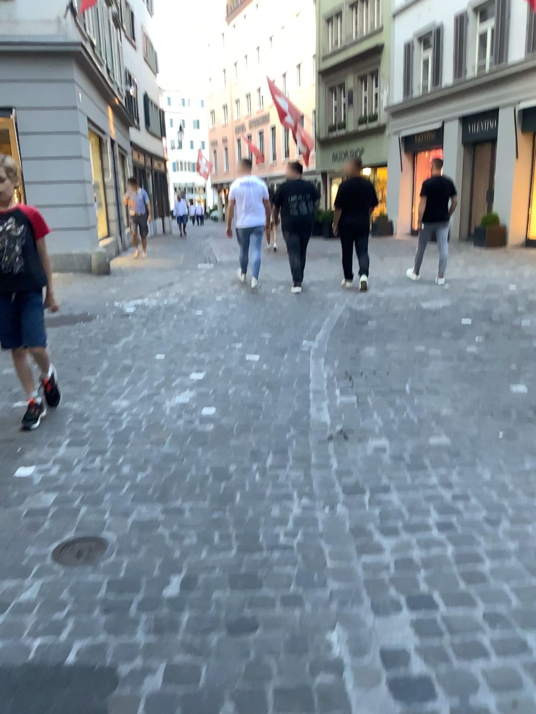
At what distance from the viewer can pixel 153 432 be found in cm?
318

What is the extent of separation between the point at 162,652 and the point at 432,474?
1.48m

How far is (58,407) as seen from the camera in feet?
11.7

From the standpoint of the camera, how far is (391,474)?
2.67m

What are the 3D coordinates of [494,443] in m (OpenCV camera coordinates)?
(1.12, 0.47, 2.93)

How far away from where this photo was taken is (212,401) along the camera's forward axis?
3.70 m

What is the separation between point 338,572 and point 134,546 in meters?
0.72

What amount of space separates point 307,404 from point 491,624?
2.07 meters

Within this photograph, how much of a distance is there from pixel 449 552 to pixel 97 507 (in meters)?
1.35

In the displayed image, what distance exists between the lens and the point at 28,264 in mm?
3125

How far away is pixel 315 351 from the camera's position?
4.93 meters

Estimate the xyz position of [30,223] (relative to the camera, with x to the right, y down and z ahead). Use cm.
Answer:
(-125, -67, 313)

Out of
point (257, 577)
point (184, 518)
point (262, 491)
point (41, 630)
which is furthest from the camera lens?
point (262, 491)

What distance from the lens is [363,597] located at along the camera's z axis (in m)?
1.84

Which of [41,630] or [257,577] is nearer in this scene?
[41,630]

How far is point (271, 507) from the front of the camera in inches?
94.3

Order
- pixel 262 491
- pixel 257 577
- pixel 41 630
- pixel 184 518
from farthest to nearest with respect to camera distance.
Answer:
pixel 262 491 → pixel 184 518 → pixel 257 577 → pixel 41 630

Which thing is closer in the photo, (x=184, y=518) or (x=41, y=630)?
(x=41, y=630)

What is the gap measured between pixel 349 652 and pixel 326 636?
85 mm

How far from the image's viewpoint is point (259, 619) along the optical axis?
174 centimetres

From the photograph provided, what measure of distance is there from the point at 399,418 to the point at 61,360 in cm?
270

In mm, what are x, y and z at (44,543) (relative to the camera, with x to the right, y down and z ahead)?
(-801, 702, 2135)
